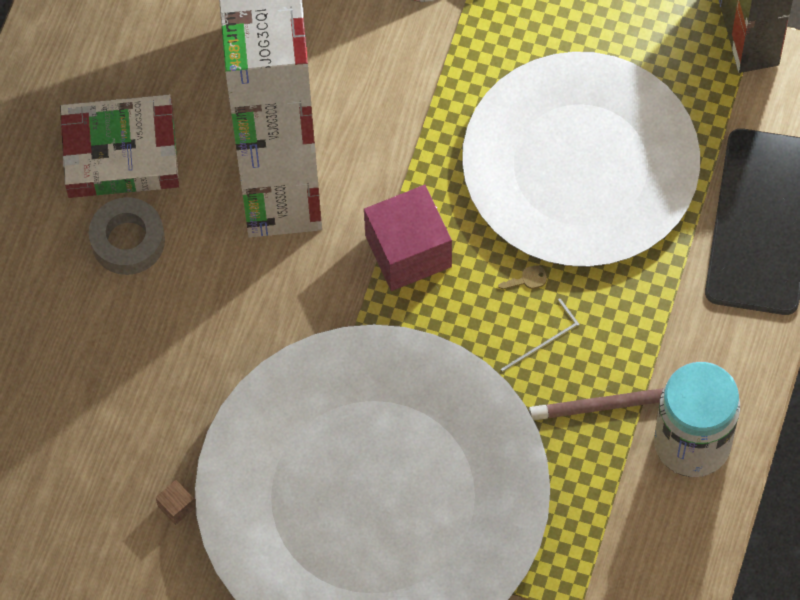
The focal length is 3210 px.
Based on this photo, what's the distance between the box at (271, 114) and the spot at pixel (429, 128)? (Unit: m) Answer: 0.26
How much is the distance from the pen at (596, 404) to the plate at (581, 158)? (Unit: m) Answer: 0.21
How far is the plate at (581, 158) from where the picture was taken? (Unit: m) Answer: 2.57
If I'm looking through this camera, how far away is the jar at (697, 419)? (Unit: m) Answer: 2.38
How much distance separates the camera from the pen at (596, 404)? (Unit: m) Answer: 2.48
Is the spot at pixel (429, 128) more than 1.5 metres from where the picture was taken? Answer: yes
